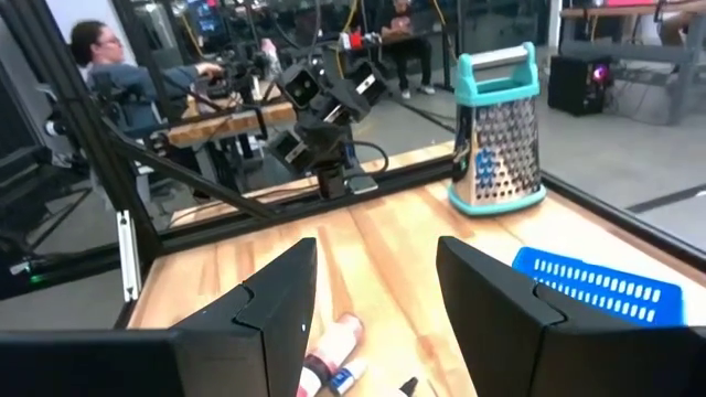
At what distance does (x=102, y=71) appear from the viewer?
168.6 cm

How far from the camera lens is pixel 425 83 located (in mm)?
4694

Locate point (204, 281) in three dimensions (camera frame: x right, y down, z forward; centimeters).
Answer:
(-23.9, 13.3, 58.0)

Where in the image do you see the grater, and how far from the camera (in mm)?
(495,128), 547 mm

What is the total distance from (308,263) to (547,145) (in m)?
3.160

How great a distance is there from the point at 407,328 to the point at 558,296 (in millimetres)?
390

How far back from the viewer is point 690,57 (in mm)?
2617

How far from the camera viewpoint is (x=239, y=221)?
2.318 feet

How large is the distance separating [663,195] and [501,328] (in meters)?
2.545

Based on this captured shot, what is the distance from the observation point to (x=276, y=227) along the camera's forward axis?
0.694 meters

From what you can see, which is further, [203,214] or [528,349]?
[203,214]

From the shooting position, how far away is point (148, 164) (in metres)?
0.609

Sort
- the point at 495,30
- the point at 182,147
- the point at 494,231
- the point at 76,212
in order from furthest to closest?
1. the point at 495,30
2. the point at 76,212
3. the point at 182,147
4. the point at 494,231

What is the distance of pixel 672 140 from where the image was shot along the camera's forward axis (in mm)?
2534

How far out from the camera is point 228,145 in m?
1.855

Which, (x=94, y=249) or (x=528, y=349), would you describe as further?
(x=94, y=249)

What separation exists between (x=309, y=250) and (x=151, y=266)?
66.4 centimetres

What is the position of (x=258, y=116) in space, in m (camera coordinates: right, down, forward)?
(-0.407, -0.361, 1.560)
